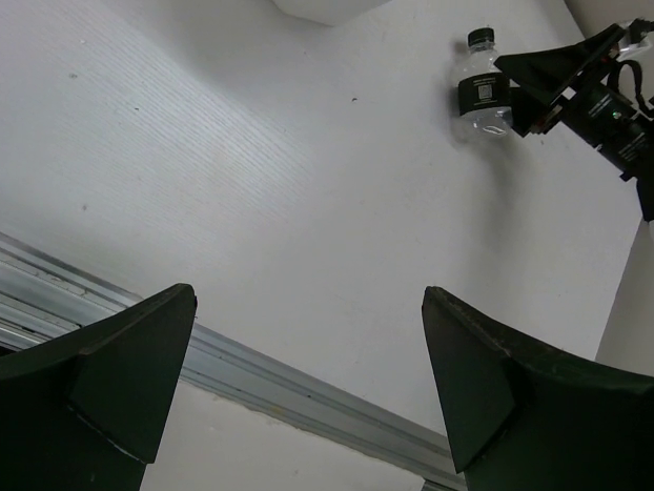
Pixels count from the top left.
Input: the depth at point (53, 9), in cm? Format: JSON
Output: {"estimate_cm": 31.4}
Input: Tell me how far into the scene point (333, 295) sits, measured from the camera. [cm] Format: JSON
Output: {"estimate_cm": 47.3}
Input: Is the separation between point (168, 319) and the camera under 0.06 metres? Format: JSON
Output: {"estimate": false}
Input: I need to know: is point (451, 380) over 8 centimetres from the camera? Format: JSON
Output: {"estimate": true}
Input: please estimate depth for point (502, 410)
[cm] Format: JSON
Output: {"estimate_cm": 8.4}
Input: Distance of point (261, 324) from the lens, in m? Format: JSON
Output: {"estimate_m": 0.427}
